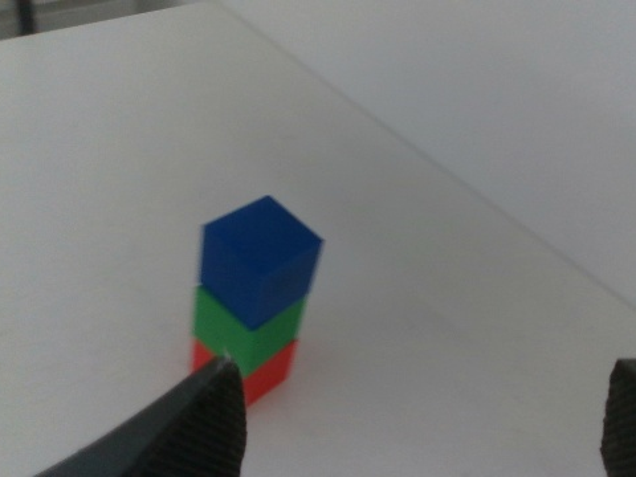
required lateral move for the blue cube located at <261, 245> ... left
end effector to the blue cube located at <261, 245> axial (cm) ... 22.5
